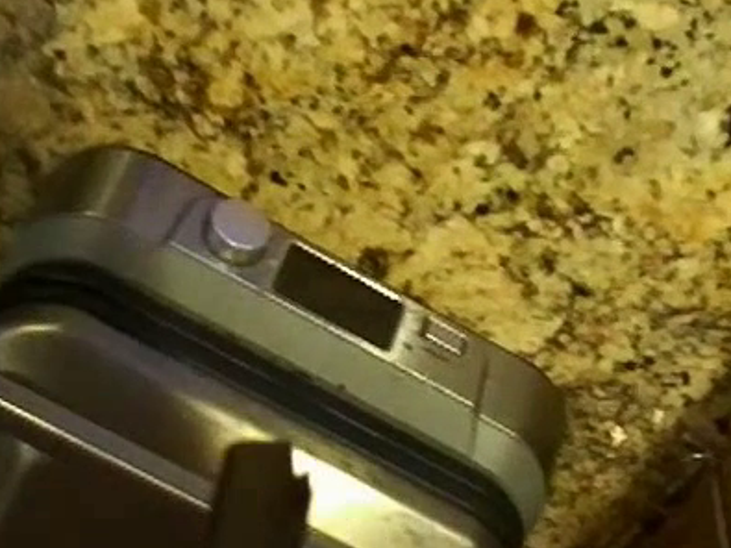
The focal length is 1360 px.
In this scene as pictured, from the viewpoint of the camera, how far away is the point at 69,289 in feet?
2.07

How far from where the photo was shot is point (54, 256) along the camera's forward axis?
25.49 inches

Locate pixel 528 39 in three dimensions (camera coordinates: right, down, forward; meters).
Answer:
(0.076, -0.108, 0.640)

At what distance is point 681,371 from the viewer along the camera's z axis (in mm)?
719

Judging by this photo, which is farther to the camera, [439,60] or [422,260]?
[422,260]

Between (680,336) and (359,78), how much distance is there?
215mm

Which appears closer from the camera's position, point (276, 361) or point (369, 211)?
point (276, 361)

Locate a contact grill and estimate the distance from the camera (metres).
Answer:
[258, 386], 0.633 metres

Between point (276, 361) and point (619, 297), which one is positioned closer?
point (276, 361)

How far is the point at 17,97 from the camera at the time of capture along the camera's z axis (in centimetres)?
69.3

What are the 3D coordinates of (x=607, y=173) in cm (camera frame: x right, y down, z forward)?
(11.9, -4.9, 66.9)

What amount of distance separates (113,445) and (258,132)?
0.20 m

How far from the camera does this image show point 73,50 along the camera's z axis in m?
0.68

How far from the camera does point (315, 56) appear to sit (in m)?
0.66

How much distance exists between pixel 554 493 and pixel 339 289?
193 millimetres

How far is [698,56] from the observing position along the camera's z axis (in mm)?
634

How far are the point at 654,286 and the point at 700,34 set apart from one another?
0.439 ft

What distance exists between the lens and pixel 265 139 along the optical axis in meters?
0.68
